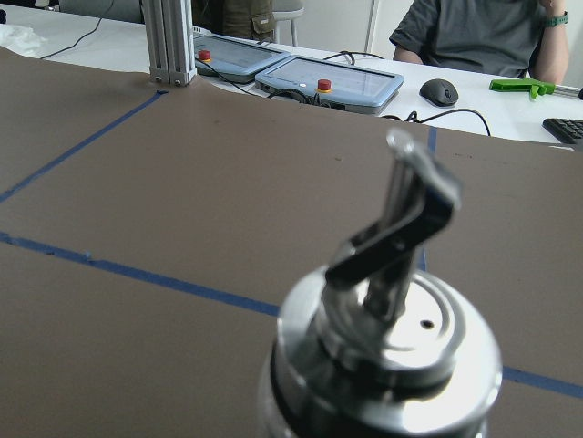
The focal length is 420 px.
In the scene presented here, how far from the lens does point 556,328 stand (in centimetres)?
31.9

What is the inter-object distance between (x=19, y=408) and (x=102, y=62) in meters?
0.999

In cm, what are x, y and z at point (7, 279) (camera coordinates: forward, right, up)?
(32.0, -21.7, -4.7)

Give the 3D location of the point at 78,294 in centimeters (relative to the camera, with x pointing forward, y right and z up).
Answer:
(31.3, -15.9, -5.7)

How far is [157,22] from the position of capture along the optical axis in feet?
1.972

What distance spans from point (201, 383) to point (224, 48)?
1.009 metres

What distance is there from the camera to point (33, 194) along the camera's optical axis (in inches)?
16.12

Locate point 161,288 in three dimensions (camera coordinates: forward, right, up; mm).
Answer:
(324, -101, -55)

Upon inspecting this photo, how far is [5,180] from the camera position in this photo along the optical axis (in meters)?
0.426

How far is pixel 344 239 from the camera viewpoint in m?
0.389

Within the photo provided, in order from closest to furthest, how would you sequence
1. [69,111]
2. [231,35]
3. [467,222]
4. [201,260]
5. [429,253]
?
[201,260] < [429,253] < [467,222] < [69,111] < [231,35]

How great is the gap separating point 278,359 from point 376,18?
2400 mm

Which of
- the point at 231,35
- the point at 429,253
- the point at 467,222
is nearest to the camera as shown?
the point at 429,253

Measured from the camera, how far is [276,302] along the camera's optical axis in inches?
12.65

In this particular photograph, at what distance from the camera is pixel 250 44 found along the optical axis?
1.144 metres

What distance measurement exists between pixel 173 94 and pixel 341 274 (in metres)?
0.549

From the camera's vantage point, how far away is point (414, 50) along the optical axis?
1.465m

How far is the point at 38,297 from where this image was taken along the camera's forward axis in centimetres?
30.8

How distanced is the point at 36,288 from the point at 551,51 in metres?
1.572

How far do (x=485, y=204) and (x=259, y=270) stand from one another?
26.5 centimetres

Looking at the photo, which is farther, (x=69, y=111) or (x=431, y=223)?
(x=69, y=111)

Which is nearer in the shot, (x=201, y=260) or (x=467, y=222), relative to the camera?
(x=201, y=260)

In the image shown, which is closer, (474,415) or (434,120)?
(474,415)
